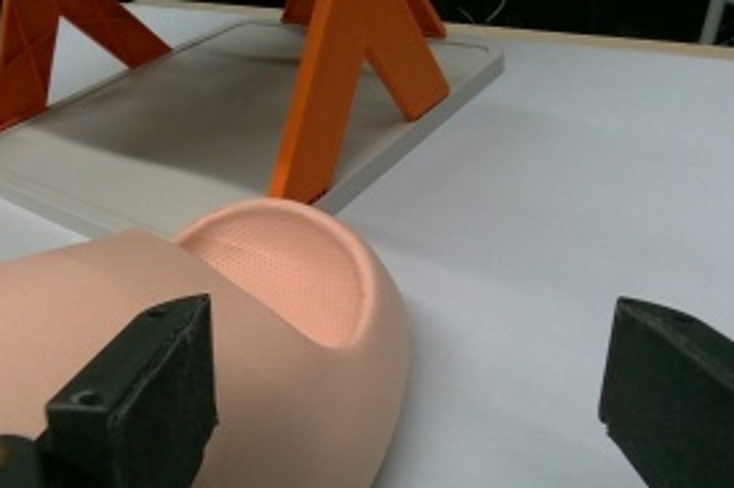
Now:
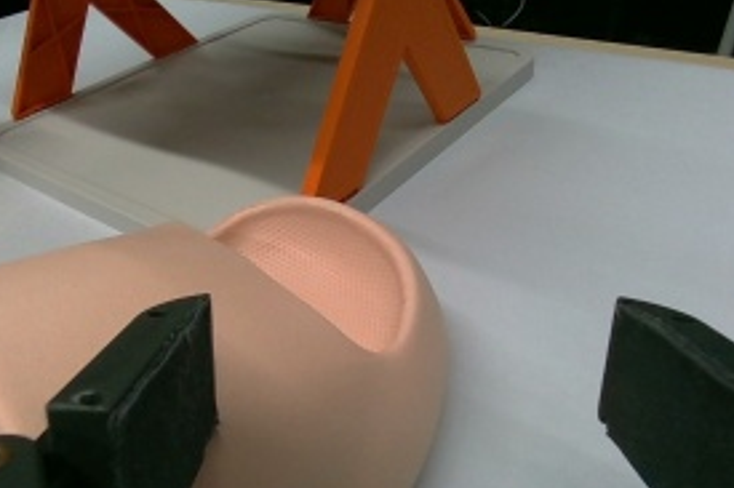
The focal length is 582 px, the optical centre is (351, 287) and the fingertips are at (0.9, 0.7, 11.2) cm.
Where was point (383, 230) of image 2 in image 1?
[344, 229]
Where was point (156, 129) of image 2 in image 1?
[129, 138]
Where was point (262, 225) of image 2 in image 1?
[229, 228]
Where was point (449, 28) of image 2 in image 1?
[411, 26]
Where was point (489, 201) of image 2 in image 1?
[459, 196]
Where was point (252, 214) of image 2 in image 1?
[218, 218]
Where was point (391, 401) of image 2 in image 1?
[347, 395]
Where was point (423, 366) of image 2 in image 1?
[380, 360]
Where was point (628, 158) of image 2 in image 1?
[600, 150]
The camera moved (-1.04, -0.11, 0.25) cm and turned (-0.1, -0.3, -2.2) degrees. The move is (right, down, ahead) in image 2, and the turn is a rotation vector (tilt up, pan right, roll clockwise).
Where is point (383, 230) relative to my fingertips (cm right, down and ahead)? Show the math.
Same point in image 1: (344, 229)
Lens distortion: small
With the camera's turn undone = (344, 229) rotated by (0.1, 0.3, 2.2) degrees = (349, 228)
Parallax in x = 349 − 383 = -34 px
Pixels from centre = 349 − 351 = -2 px
Depth = (focal length × move right − pixels from centre × move ahead) ÷ parallax = (582 × (-1.04) − (-2) × 0.25) ÷ (-34) = (-605.28 − (-0.5)) ÷ (-34) = -604.78 ÷ (-34) = 17.8 cm
Right of the camera = (x − centre x) × depth ÷ focal length = (383 − 351) × 17.8 ÷ 582 = 1.0 cm
Down from the camera = (y − centre y) × depth ÷ focal length = (230 − 287) × 17.8 ÷ 582 = -1.7 cm
Offset = (right, down, depth) − fingertips = (1.0, -1.7, 17.8) − (0.9, 0.7, 11.2) = (0.1, -2.4, 6.6) cm
Between the fingers? no
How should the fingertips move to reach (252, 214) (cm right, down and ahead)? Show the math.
Same point in image 1: (218, 218)
Lens distortion: small
With the camera's turn undone = (218, 218) rotated by (0.1, 0.3, 2.2) degrees = (224, 212)
Parallax in x = 224 − 252 = -28 px
Pixels from centre = 224 − 351 = -127 px
Depth = (focal length × move right − pixels from centre × move ahead) ÷ parallax = (582 × (-1.04) − (-127) × 0.25) ÷ (-28) = (-605.28 − (-31.75)) ÷ (-28) = -573.53 ÷ (-28) = 20.5 cm
Right of the camera = (x − centre x) × depth ÷ focal length = (252 − 351) × 20.5 ÷ 582 = -3.5 cm
Down from the camera = (y − centre y) × depth ÷ focal length = (214 − 287) × 20.5 ÷ 582 = -2.6 cm
Offset = (right, down, depth) − fingertips = (-3.5, -2.6, 20.5) − (0.9, 0.7, 11.2) = (-4.4, -3.3, 9.3) cm
Between the fingers? no
